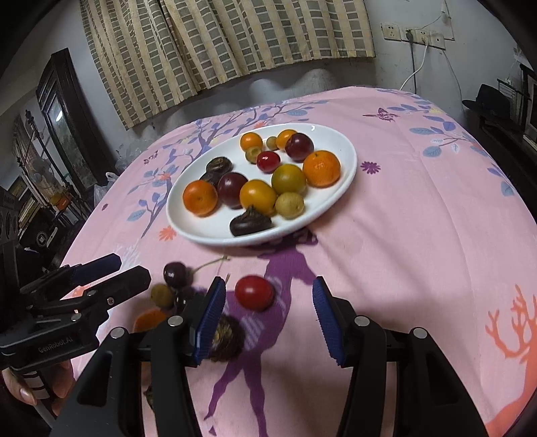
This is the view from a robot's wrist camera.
> If x increases rightward in the image, is the image x of the yellow-green fruit at [161, 293] minus the image x of the red cherry tomato at [254, 291] negative or positive?
(a) positive
(b) negative
b
> If the camera image is displayed rotated a half-turn, which side, left or right, would the yellow-green fruit at [161, 293] be on relative to the red cherry tomato at [254, 291]?
(a) left
(b) right
b
